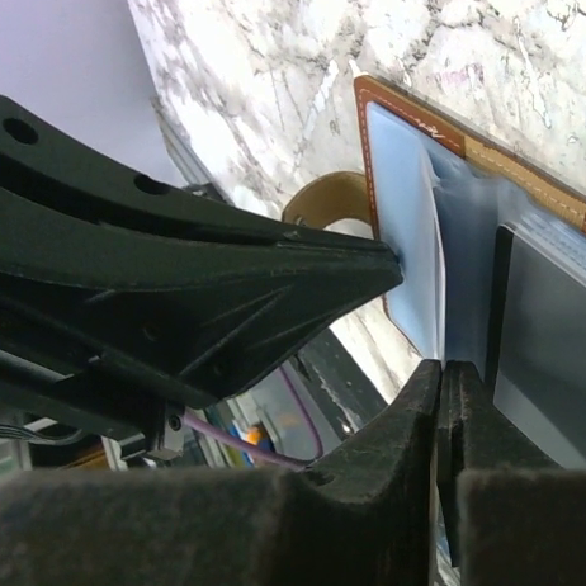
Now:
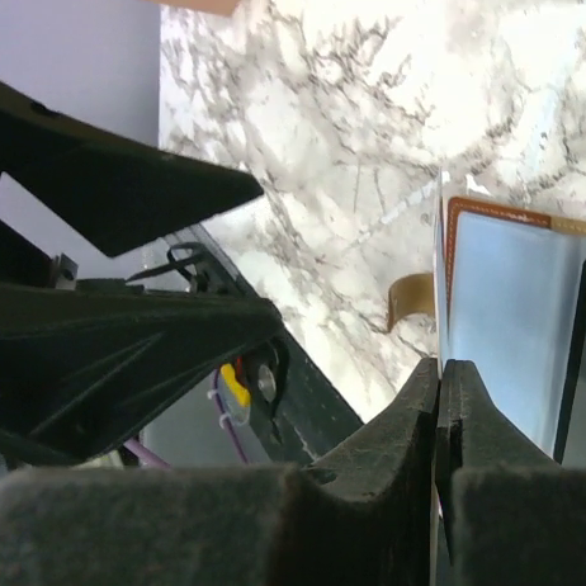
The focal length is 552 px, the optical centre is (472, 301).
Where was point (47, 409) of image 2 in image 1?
moved
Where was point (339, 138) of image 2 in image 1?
[248, 41]
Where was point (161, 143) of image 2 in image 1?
[154, 82]
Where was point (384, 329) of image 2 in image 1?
hidden
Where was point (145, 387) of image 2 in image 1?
moved
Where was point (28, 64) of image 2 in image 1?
out of view
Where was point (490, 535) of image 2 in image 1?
on the gripper
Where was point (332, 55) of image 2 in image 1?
out of view
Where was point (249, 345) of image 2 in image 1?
moved
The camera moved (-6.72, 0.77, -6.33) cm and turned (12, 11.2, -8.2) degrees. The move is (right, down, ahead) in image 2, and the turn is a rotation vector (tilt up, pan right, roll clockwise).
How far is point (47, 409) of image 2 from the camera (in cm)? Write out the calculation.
Match in image 1: it moved, so can't triangulate
Depth by eye ≈ 16.8 cm
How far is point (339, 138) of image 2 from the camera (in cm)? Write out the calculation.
Match in image 1: (248, 41)
Lens distortion: small
Corrected for the turn = (248, 41) rotated by (-12, -11.2, 8.2) degrees = (169, 118)
Disparity in x = 169 - 339 = -170 px
Pixels from centre = 169 - 472 = -303 px
Depth = (focal length · move right - pixels from centre · move ahead) / disparity = (552 · (-6.72) - (-303) · (-6.33)) / (-170) = (-3709.44 - 1917.99) / (-170) = -5627.43 / (-170) = 33.1 cm
